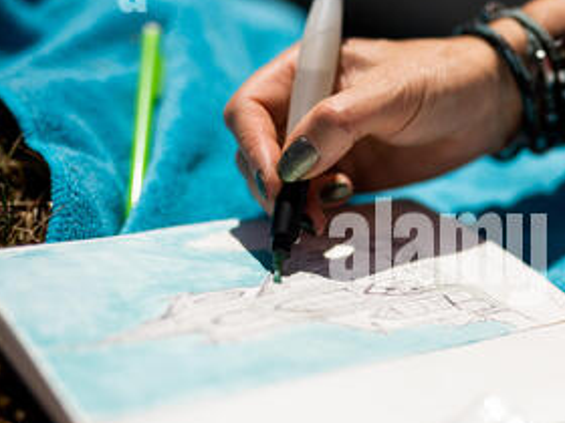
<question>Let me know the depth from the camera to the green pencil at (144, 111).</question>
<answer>Maybe 46.7 cm.</answer>
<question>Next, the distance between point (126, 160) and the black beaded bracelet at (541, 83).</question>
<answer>Looks like 17.9 cm.</answer>
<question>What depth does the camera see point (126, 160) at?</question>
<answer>Around 45.1 cm.</answer>
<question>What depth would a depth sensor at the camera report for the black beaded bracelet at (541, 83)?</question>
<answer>I'd say 46.1 cm.</answer>
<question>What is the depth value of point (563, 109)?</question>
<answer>I'd say 46.5 cm.</answer>
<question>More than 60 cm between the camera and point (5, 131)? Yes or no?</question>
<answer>no</answer>
